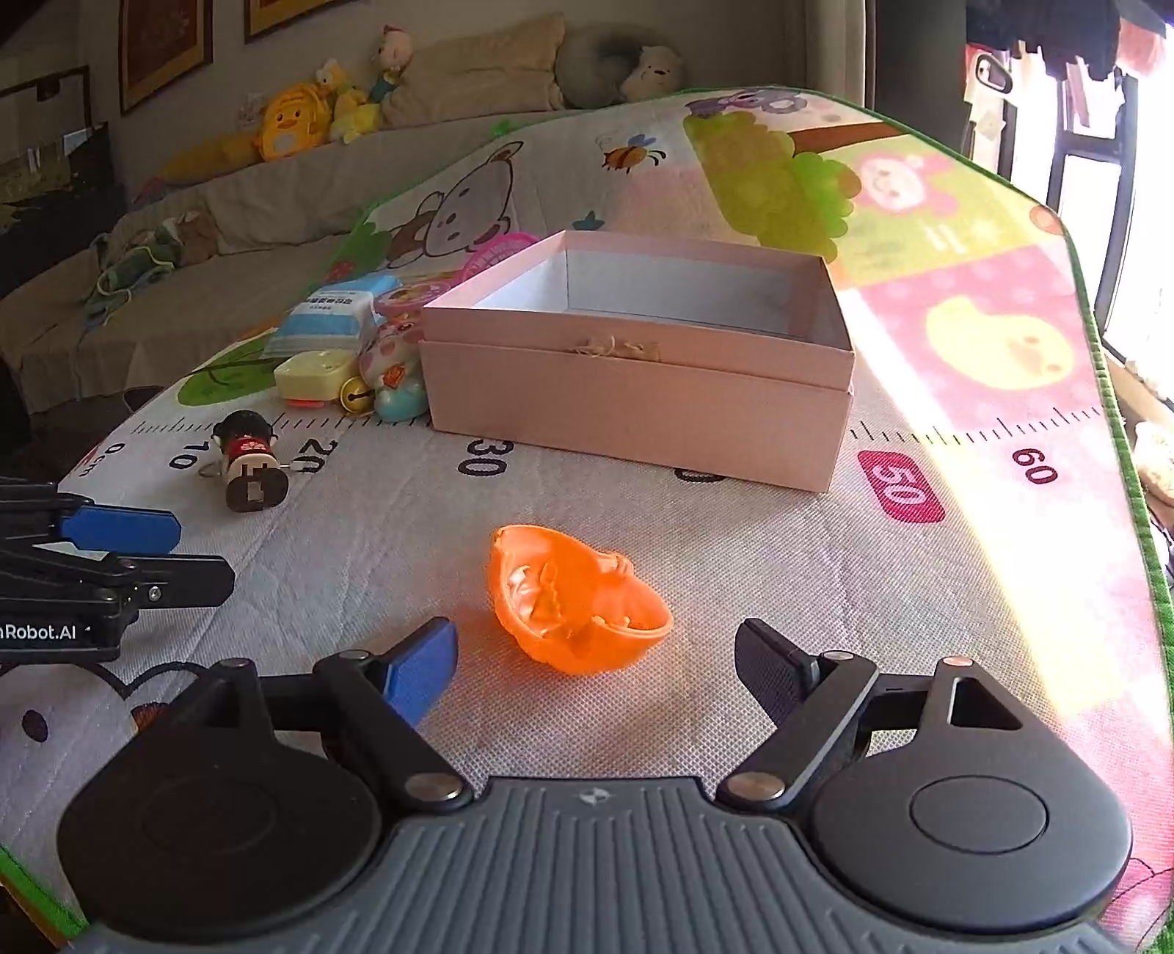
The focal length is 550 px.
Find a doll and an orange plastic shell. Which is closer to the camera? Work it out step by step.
Doll: at (246, 458), depth ≈ 22.4 cm
Orange plastic shell: at (577, 599), depth ≈ 13.8 cm
Compare the depths: 13.8 < 22.4
Closer: orange plastic shell
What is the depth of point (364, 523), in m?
0.225
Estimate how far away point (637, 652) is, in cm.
13.2
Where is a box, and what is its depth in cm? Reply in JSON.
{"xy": [639, 359], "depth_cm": 22.3}
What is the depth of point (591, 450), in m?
0.257
